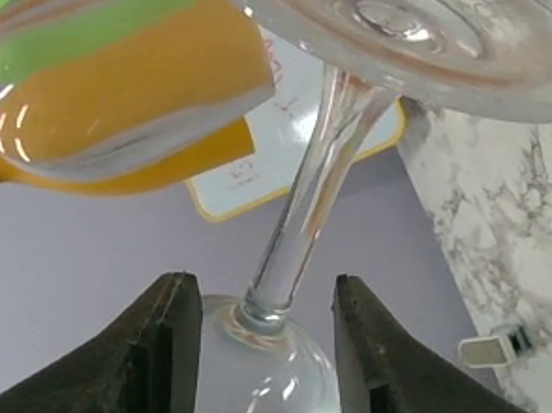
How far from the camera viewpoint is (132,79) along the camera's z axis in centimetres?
22.7

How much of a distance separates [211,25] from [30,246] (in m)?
0.767

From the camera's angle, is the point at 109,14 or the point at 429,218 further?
the point at 429,218

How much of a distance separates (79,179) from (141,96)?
4.3 centimetres

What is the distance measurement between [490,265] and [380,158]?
272 mm

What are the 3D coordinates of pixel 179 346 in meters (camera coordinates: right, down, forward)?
(-0.015, 0.022, 0.118)

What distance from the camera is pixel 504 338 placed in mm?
649

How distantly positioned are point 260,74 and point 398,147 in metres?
0.639

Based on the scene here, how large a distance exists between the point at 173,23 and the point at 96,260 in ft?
2.410

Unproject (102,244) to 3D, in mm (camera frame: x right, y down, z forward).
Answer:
(-216, 48, 926)

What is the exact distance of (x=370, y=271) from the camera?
2.948ft

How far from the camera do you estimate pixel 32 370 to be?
90.9 cm

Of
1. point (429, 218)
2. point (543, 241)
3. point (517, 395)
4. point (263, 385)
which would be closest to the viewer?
point (263, 385)

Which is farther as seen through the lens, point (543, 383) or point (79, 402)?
point (543, 383)

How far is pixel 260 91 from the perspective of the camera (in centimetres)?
24.3

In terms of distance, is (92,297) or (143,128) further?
(92,297)

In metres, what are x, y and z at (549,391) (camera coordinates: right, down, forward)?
(0.244, 0.165, 0.652)

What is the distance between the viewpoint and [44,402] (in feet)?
0.271

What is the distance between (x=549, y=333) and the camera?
1.933ft

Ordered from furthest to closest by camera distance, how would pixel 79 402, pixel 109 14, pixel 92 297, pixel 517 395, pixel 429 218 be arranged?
pixel 92 297 → pixel 429 218 → pixel 517 395 → pixel 109 14 → pixel 79 402

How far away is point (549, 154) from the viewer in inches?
18.11

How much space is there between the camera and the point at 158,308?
0.389ft

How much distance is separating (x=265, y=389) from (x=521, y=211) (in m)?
0.428
